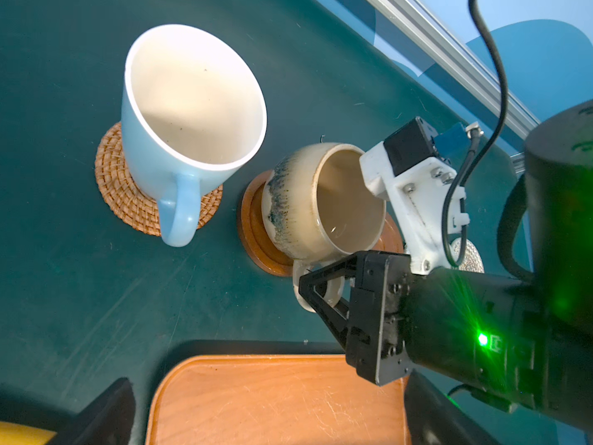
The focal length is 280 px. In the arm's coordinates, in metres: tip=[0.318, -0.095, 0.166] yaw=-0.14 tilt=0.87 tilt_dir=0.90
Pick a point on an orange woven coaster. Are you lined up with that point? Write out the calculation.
Orange woven coaster: at (132, 206)
Spot straight below the gripper: (165, 341)
Gap right in the image: about -0.034 m
Gap up in the image: about 0.098 m
Image right, in the arm's axes = (cos(yaw), sin(yaw)) = (cos(-0.14), sin(-0.14)) = (0.990, -0.140)
Image up, in the arm's axes = (-sin(yaw), cos(yaw)) = (0.140, 0.990)
Move = gap right * image right + gap up * image up = -0.034 * (0.990, -0.140) + 0.098 * (0.140, 0.990) = (-0.020, 0.102) m
Target = tip + move = (0.318, -0.095) + (-0.020, 0.102) = (0.298, 0.007) m
Distance to move = sqrt((-0.020)^2 + 0.102^2) = 0.104 m
Lined up (within 0.02 m)? 0.104 >= 0.02, so no
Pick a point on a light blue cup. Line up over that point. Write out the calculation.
Light blue cup: at (194, 112)
Spot straight below the gripper: (165, 341)
Gap right in the image: about -0.004 m
Gap up in the image: about 0.158 m
Image right, in the arm's axes = (cos(yaw), sin(yaw)) = (cos(-0.14), sin(-0.14)) = (0.990, -0.140)
Image up, in the arm's axes = (-sin(yaw), cos(yaw)) = (0.140, 0.990)
Move = gap right * image right + gap up * image up = -0.004 * (0.990, -0.140) + 0.158 * (0.140, 0.990) = (0.018, 0.157) m
Target = tip + move = (0.318, -0.095) + (0.018, 0.157) = (0.336, 0.062) m
Distance to move = sqrt(0.018^2 + 0.157^2) = 0.158 m
Already lined up (within 0.02 m)? 0.158 >= 0.02, so no
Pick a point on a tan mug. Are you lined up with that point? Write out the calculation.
Tan mug: at (315, 233)
Spot straight below the gripper: (165, 341)
Gap right in the image: about 0.079 m
Gap up in the image: about 0.071 m
Image right, in the arm's axes = (cos(yaw), sin(yaw)) = (cos(-0.14), sin(-0.14)) = (0.990, -0.140)
Image up, in the arm's axes = (-sin(yaw), cos(yaw)) = (0.140, 0.990)
Move = gap right * image right + gap up * image up = 0.079 * (0.990, -0.140) + 0.071 * (0.140, 0.990) = (0.088, 0.059) m
Target = tip + move = (0.318, -0.095) + (0.088, 0.059) = (0.406, -0.036) m
Distance to move = sqrt(0.088^2 + 0.059^2) = 0.106 m
Lined up (within 0.02 m)? 0.106 >= 0.02, so no
